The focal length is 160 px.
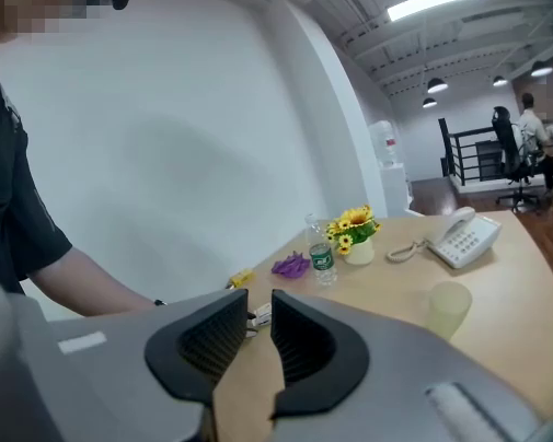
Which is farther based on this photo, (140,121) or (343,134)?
(343,134)

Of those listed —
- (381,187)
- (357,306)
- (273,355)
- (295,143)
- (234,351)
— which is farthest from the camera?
(381,187)

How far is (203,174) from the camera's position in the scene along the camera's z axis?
610 millimetres

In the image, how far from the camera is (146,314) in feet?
0.20

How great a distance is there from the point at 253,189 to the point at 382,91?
18.953 ft

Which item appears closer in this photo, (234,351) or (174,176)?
(234,351)

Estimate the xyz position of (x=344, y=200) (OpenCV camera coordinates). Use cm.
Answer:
(50.0, -14.5, 117.7)

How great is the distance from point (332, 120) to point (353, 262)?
946 millimetres

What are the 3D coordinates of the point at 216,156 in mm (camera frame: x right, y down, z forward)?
(-254, -273, 645)

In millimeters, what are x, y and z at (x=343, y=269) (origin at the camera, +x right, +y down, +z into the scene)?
(225, 164, 534)

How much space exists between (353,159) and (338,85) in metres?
0.56

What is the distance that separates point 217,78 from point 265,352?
43.01 inches

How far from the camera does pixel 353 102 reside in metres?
1.10

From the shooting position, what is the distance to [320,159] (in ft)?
3.77

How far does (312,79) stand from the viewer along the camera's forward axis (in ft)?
3.03

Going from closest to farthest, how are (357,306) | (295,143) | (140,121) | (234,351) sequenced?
(234,351), (357,306), (140,121), (295,143)

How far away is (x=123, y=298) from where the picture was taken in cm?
25.7

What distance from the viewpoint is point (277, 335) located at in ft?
0.32

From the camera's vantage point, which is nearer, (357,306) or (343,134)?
(357,306)

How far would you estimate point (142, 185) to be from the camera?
1.512 ft

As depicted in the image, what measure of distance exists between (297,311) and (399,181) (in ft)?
6.17

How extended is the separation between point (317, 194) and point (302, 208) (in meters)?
0.19

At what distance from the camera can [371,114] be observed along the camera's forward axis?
256.3 centimetres
